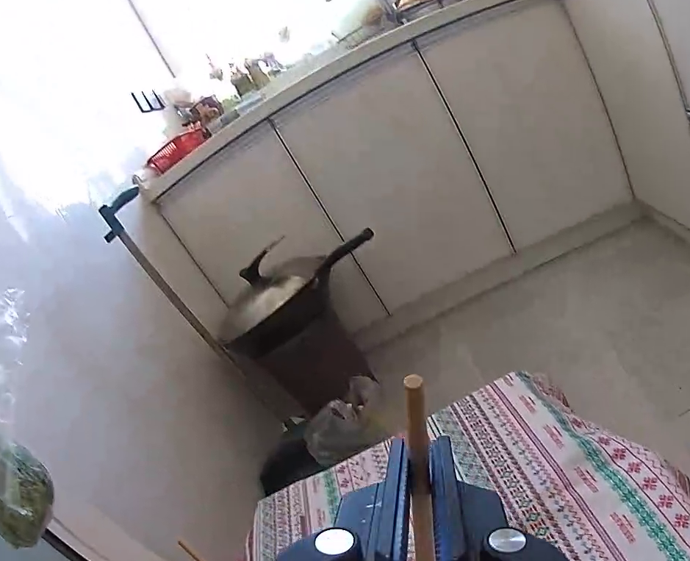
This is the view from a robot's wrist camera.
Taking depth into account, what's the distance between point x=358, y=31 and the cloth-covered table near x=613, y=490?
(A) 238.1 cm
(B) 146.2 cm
B

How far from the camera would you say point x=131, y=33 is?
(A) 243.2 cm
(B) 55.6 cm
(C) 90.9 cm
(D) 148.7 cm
D

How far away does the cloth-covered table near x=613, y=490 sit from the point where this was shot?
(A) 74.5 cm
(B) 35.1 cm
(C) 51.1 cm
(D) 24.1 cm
B

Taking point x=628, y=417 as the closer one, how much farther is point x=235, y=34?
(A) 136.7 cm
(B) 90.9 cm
B

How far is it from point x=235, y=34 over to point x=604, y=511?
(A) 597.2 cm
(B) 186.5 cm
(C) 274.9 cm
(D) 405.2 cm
B

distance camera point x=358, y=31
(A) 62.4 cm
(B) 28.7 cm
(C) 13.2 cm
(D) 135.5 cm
D

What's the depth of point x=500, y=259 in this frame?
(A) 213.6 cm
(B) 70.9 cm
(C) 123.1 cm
C

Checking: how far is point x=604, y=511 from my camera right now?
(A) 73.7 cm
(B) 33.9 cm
B

